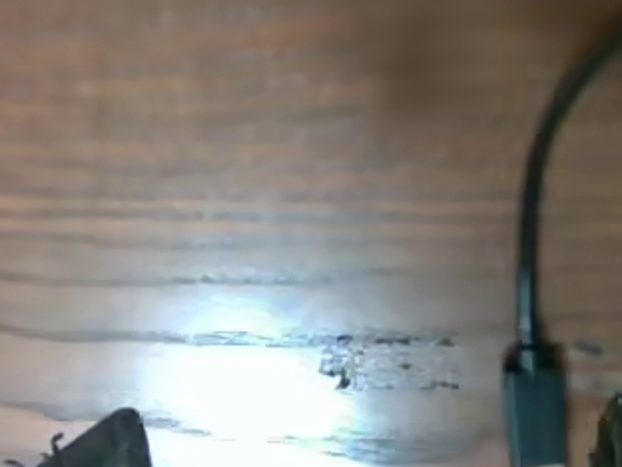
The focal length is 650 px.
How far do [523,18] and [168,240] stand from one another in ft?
0.348

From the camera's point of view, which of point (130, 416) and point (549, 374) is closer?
point (130, 416)

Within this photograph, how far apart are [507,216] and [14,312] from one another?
140 mm

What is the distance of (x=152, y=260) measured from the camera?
180 mm

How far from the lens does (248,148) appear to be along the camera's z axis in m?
0.167

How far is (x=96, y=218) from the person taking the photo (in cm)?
17.9

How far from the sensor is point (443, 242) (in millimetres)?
164

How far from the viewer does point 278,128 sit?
16.5 cm

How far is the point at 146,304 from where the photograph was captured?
0.601 ft

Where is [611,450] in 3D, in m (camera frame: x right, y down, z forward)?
(0.042, 0.030, 0.086)

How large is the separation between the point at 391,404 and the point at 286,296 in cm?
4.2

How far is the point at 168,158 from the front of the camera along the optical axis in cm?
17.2

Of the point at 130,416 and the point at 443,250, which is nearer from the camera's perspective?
the point at 130,416

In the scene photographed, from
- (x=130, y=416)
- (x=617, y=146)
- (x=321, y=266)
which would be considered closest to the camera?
(x=130, y=416)

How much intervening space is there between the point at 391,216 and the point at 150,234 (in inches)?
2.57

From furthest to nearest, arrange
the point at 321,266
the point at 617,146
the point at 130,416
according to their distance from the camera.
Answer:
the point at 321,266, the point at 617,146, the point at 130,416

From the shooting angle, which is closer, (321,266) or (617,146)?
(617,146)

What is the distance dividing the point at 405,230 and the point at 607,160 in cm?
5.2

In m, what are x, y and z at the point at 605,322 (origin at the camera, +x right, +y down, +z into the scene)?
(0.076, 0.023, 0.162)

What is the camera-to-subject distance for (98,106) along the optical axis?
17.1 cm

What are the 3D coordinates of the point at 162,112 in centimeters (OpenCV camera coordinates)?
(-3.8, -3.1, 16.9)

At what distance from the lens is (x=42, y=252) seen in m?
0.185

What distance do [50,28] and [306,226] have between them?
0.268 ft
